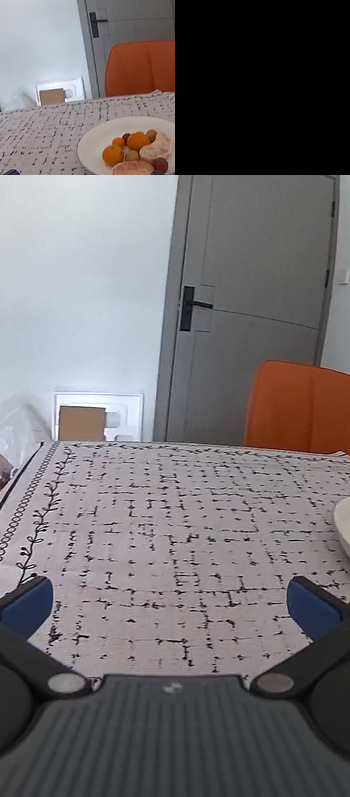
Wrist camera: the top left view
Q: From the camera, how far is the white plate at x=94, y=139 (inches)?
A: 15.3 inches.
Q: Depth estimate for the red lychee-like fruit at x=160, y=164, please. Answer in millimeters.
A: 286 millimeters.
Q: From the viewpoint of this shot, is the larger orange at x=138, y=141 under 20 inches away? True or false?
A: True.
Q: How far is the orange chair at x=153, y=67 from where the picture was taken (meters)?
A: 0.926 meters.
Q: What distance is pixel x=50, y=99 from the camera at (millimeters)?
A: 1917 millimeters.
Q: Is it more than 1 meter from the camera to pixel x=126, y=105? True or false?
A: False.
